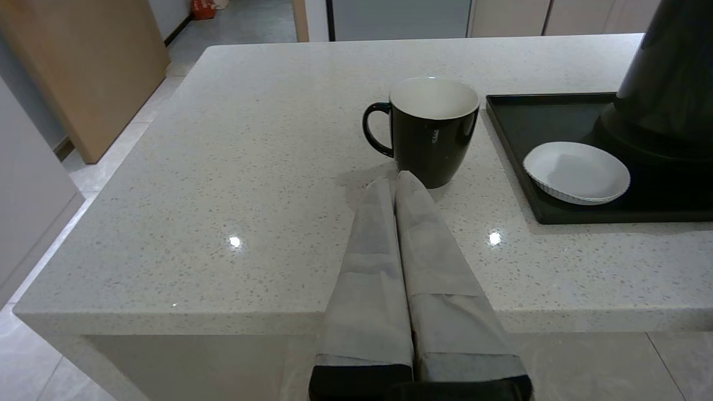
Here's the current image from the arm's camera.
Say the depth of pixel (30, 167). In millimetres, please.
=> 1570
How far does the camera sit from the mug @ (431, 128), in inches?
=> 15.2
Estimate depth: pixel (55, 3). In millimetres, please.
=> 1860
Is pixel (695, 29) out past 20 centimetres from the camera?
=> Yes.
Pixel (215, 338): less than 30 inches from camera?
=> Yes.
